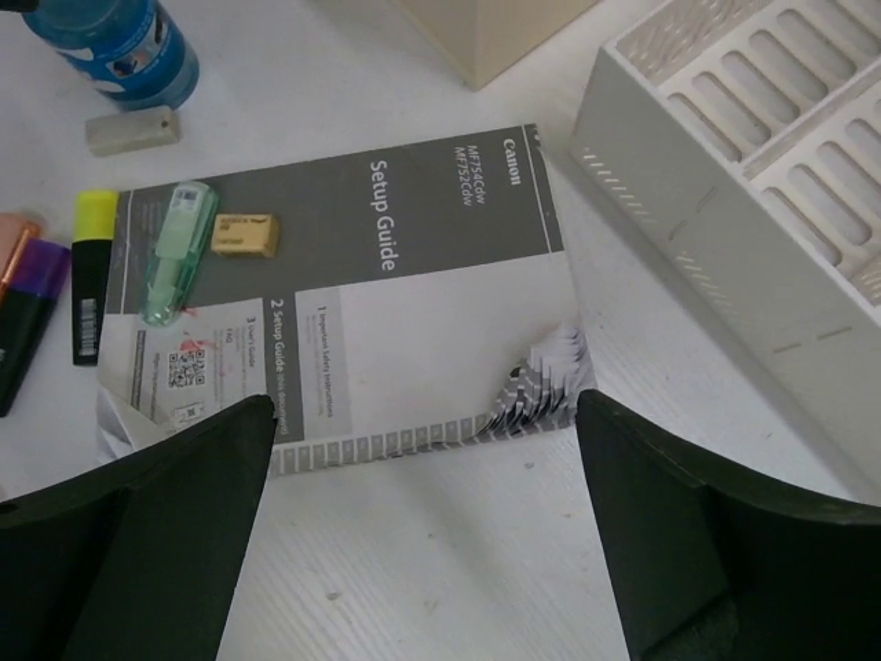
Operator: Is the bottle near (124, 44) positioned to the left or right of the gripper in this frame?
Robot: left
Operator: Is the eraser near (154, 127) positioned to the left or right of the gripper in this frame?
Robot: left
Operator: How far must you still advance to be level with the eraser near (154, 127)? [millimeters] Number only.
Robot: 234
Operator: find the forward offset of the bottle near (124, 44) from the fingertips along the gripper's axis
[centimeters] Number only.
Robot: 23.3
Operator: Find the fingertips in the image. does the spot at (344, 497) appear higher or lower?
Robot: lower
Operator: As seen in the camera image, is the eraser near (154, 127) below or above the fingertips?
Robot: above
